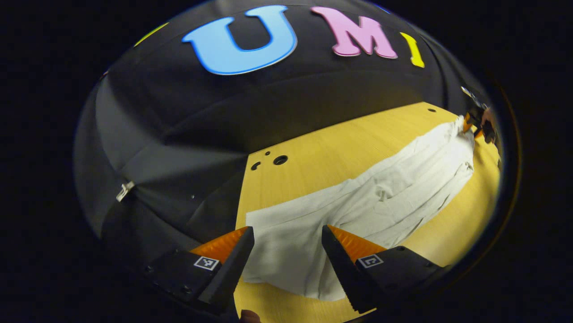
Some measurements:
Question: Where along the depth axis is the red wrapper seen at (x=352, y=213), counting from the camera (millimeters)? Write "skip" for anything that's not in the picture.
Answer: skip

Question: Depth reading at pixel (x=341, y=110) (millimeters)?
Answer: 509 millimetres

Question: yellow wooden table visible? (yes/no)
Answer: yes

